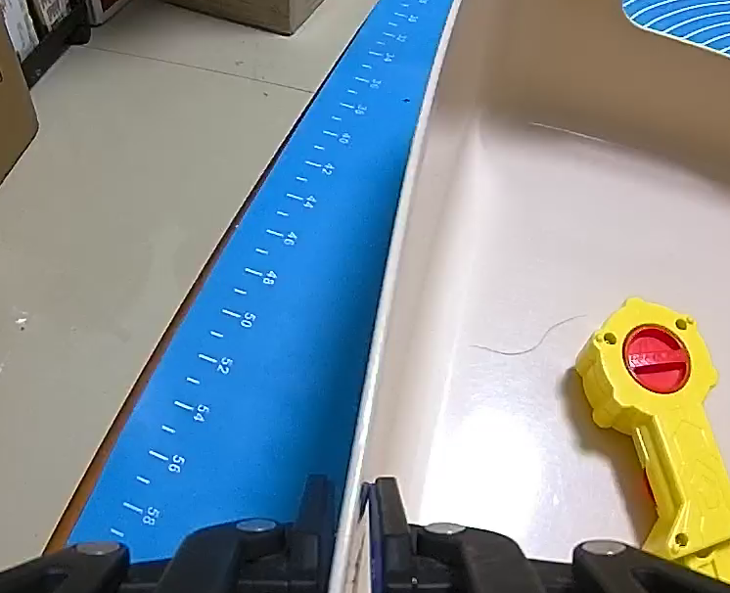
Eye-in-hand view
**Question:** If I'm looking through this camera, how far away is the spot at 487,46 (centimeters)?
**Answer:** Its depth is about 27.3 cm.

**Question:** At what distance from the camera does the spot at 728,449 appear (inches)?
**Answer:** The spot at 728,449 sits about 9.5 in away.

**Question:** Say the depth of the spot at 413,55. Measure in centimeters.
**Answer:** 34.6 cm, roughly.

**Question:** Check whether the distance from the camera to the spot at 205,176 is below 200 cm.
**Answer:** yes

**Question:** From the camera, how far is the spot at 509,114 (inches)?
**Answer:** 12.2 in.

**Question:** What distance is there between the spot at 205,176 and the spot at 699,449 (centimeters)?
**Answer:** Estimated: 75.9 cm.

